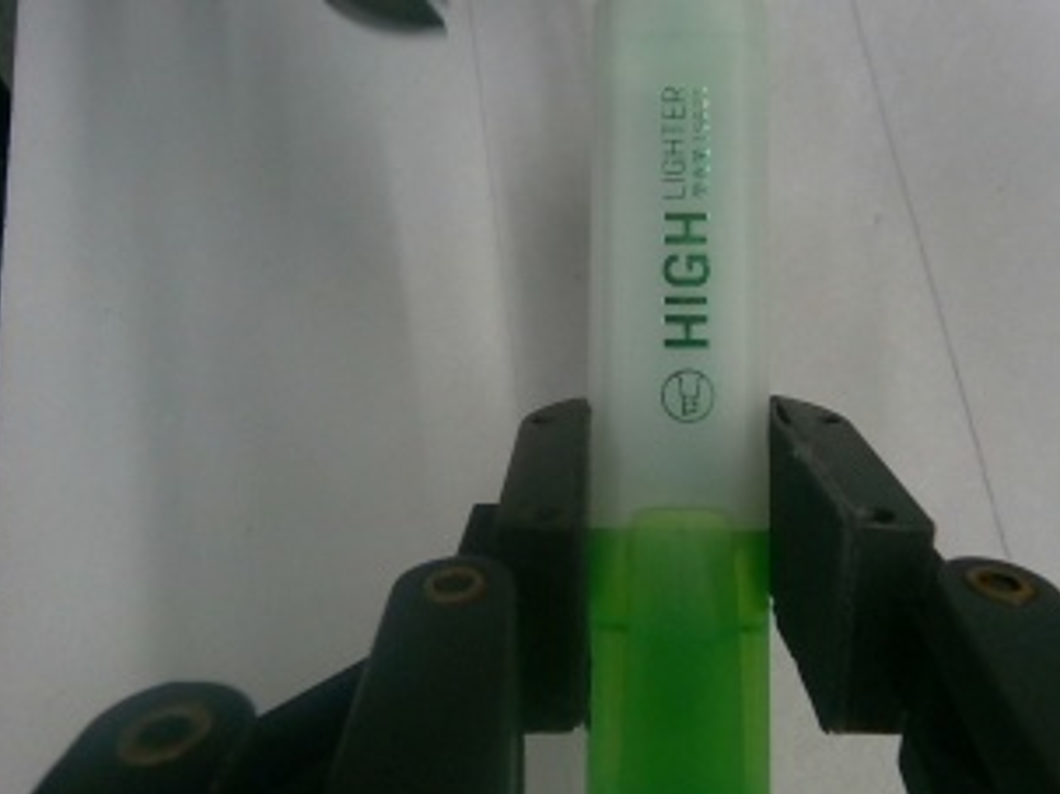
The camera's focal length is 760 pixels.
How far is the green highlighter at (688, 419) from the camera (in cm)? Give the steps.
Real size ≈ 1.9 cm
Edges: (592, 419), (764, 419)
Size in pixels = 764 - 592 = 172 px
Depth = focal length × real size / size in pixels = 760 × 1.9 / 172 = 8.4 cm
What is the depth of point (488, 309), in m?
0.162
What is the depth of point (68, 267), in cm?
16.2
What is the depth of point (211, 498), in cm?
15.1
